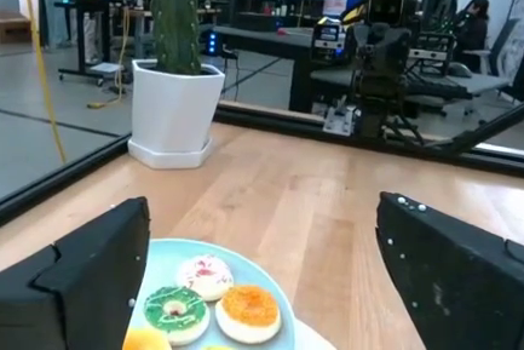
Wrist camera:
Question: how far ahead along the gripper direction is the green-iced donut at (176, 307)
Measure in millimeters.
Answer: 139 mm

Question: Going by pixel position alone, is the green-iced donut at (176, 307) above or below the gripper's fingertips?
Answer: below

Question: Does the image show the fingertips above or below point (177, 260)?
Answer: above

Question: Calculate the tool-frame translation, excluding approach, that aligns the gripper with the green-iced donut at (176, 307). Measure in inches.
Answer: left by 1.8 in, down by 6.6 in

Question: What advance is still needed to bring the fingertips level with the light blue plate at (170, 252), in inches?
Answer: 8.2 in

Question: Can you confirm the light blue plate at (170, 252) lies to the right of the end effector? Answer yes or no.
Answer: no

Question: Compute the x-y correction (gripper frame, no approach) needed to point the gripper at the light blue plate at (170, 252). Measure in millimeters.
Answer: left by 61 mm, down by 171 mm

